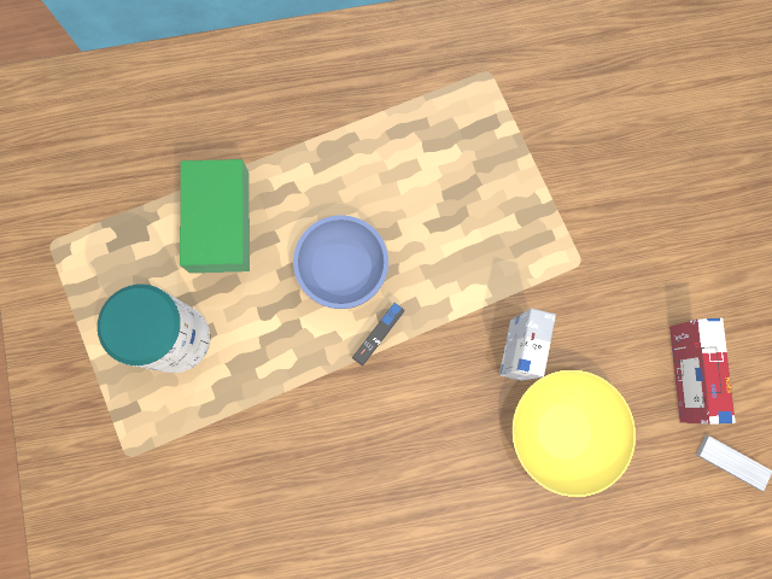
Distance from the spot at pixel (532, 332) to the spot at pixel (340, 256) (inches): 8.1
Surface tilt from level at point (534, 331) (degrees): 0
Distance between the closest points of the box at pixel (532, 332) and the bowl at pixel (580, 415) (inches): 0.2
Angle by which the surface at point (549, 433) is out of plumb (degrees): 90
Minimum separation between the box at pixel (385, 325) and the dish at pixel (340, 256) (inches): 0.7
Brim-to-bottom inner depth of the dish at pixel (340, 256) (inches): 0.9
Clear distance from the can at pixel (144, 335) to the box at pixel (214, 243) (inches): 1.3
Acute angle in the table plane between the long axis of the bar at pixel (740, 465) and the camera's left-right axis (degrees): 29
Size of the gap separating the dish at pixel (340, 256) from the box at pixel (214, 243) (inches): 1.8
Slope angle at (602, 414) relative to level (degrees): 36
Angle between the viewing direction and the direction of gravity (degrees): 10
